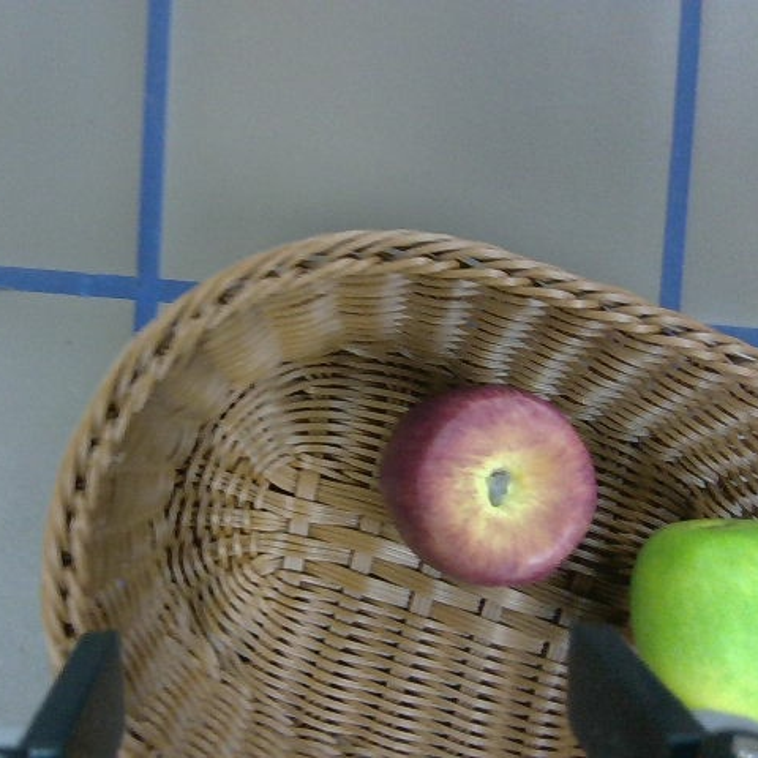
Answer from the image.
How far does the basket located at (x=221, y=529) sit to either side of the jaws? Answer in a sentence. In the left-right direction, the basket located at (x=221, y=529) is displaced from the claw by 4.0 cm to the left.
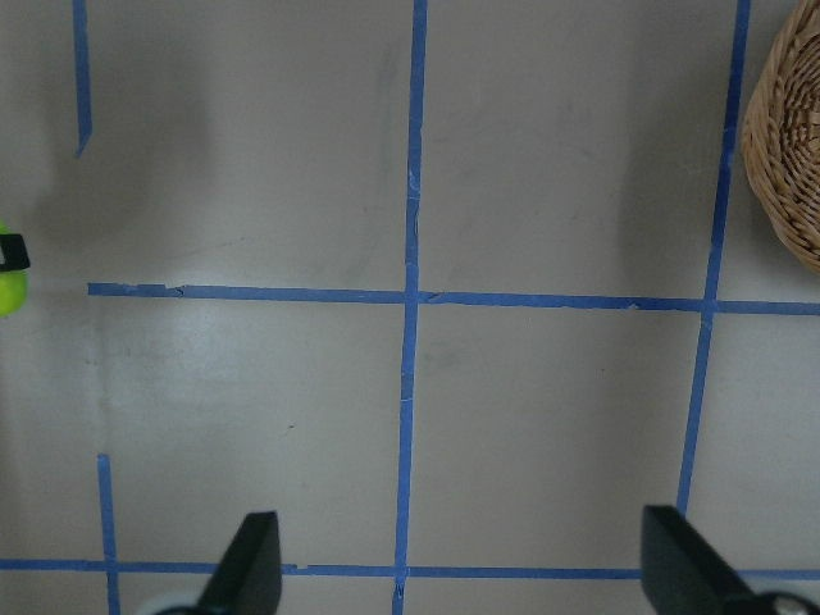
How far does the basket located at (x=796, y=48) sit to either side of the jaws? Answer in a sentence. In the left-right direction, the basket located at (x=796, y=48) is displaced from the claw by 22.5 cm to the right.
